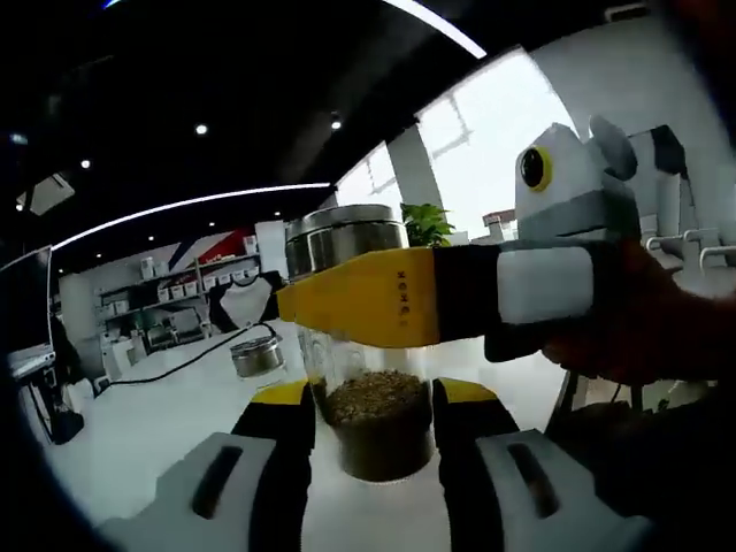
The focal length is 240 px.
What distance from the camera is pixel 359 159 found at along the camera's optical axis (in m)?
3.623

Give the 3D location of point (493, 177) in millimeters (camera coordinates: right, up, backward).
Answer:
(1186, 983, -2091)

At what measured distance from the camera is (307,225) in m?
0.083

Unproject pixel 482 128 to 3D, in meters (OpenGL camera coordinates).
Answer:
(1.106, 1.530, -2.003)

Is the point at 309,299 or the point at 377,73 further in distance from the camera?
the point at 377,73

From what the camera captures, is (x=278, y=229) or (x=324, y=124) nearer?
(x=324, y=124)

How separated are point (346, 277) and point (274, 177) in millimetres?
4430

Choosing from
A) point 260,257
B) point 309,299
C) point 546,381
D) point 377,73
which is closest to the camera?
point 309,299

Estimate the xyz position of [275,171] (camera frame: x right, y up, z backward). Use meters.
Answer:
(-1.696, 1.740, -3.563)

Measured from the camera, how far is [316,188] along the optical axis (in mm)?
4686

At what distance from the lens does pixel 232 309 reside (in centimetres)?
110.8

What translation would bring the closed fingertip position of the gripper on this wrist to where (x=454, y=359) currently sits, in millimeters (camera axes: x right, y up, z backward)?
(93, -46, -133)

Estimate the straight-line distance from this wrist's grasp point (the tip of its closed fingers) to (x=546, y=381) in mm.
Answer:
150

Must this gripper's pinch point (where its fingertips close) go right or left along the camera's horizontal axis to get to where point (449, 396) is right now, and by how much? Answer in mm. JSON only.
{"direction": "right", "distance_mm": 32}

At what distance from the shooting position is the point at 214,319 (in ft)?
3.473

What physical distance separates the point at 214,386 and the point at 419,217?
915 millimetres

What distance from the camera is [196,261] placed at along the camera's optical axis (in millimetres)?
3778

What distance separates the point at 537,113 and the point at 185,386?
2.759m

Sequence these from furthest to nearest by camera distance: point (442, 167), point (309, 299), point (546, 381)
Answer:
point (442, 167)
point (546, 381)
point (309, 299)

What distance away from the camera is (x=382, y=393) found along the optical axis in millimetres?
81

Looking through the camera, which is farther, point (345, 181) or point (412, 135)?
point (345, 181)

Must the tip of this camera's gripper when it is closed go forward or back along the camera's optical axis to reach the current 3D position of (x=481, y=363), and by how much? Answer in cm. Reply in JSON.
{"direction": "forward", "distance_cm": 9.9}

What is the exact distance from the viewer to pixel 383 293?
0.196ft

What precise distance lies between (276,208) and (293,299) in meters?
5.704

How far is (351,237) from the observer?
8.2 cm

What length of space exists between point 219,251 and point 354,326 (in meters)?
5.465
